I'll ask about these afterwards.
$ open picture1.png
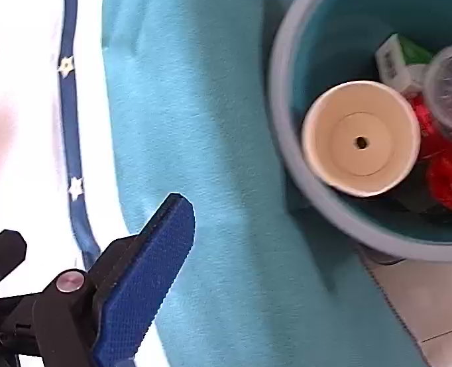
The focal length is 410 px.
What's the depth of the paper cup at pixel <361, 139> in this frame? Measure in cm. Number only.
25.0
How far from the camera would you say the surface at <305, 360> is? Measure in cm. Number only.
19.2
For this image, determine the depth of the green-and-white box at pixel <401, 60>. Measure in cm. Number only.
32.6
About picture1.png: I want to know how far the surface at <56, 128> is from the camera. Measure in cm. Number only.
27.8
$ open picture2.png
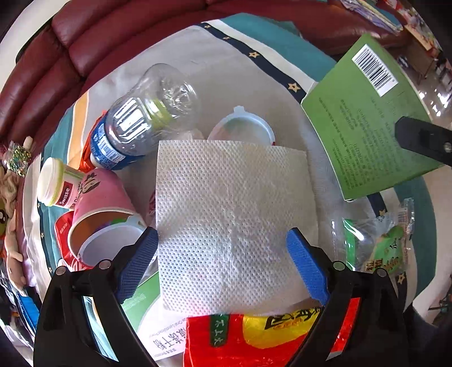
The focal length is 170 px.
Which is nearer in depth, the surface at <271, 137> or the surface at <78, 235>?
surface at <78, 235>
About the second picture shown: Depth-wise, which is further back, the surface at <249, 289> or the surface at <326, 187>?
surface at <326, 187>
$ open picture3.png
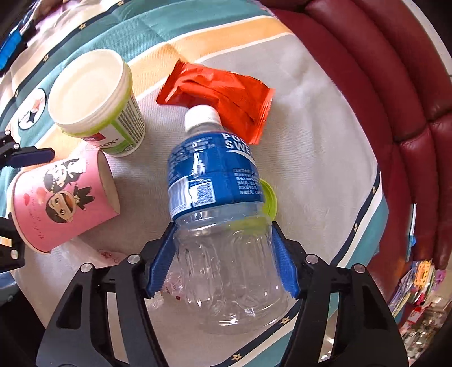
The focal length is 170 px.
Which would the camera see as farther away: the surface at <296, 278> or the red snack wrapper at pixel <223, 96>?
red snack wrapper at pixel <223, 96>
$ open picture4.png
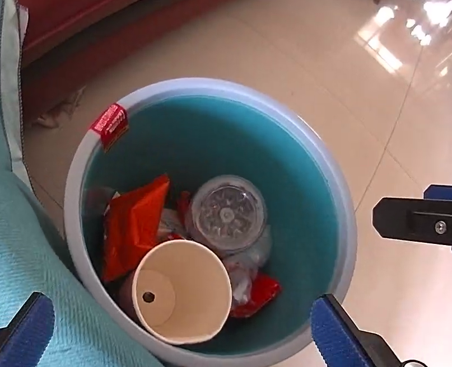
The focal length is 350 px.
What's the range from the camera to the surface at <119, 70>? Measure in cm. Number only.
76.1
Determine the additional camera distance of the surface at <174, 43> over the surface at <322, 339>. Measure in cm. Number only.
75.8
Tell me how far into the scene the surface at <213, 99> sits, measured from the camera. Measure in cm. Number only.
29.1
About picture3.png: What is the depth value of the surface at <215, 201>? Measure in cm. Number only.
9.2
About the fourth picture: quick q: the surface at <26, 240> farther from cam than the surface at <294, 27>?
No
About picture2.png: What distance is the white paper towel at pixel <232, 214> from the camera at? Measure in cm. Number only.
11.7
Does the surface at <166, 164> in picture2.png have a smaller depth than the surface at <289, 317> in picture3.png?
Yes
